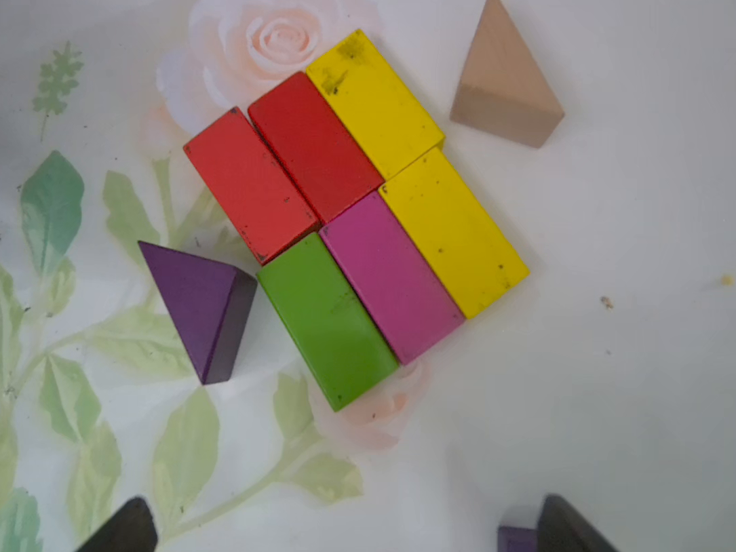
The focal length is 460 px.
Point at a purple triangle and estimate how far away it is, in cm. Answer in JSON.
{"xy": [207, 290], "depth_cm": 16.6}
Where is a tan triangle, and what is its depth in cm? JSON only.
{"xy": [506, 100], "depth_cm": 17.4}
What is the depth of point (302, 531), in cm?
17.6
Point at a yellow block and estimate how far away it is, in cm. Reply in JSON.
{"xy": [384, 117], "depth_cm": 18.8}
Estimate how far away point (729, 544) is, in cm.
16.4
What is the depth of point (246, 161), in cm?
18.9
